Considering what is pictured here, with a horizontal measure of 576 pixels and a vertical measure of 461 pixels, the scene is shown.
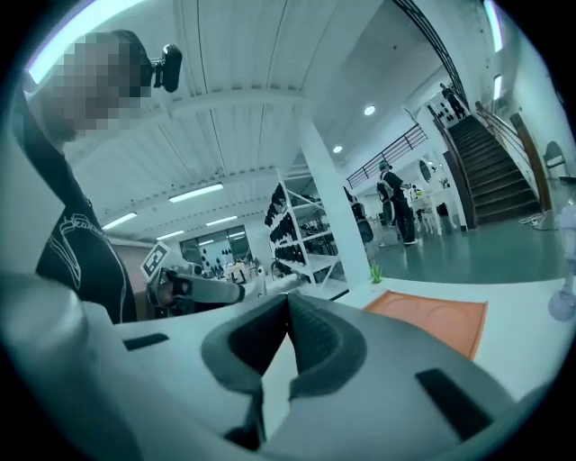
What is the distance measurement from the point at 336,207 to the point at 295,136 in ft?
4.568

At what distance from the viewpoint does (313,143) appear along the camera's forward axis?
1.655 m

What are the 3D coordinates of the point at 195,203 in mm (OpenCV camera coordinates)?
(-2633, -704, 3373)

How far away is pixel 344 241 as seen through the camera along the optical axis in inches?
61.55

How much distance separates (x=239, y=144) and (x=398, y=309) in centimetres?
270.3

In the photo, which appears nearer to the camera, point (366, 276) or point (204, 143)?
point (366, 276)

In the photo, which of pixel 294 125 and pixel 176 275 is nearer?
pixel 176 275

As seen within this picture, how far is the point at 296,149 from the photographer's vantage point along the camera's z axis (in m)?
2.313

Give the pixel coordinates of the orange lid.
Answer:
(433, 318)

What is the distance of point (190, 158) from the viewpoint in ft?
6.255

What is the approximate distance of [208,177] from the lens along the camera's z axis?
8.690 feet

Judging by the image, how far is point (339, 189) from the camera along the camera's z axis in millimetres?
1596

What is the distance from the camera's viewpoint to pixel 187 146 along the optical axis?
5.363 ft

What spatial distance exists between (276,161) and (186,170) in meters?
1.925

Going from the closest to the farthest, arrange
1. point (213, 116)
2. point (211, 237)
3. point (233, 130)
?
point (213, 116) < point (233, 130) < point (211, 237)

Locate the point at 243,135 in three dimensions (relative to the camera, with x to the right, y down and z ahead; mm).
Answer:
(-736, -1506, 1899)

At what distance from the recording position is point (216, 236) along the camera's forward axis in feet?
16.405

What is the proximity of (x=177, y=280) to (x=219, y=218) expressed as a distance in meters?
4.772
